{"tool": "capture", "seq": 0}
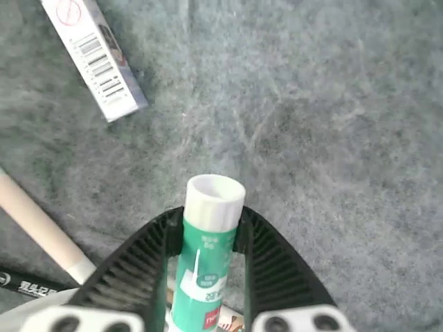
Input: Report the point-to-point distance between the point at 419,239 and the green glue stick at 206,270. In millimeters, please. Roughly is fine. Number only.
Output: 118
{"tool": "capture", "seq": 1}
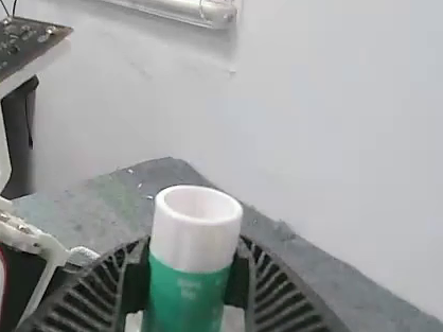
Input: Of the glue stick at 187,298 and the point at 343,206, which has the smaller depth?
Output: glue stick at 187,298
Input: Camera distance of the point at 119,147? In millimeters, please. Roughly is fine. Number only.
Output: 898
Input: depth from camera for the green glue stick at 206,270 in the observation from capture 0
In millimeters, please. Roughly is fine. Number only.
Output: 118
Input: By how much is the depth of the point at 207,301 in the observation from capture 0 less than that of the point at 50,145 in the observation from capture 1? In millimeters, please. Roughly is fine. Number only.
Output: 1018
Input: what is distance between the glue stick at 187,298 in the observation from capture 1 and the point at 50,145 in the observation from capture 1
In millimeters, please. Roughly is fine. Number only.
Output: 1106
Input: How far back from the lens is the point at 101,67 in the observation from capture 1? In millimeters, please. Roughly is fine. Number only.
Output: 874
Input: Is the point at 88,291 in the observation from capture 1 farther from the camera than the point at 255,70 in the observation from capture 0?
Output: No.
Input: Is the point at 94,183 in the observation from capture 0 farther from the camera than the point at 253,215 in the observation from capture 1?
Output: No.
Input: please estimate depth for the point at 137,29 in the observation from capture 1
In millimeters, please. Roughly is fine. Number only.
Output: 760
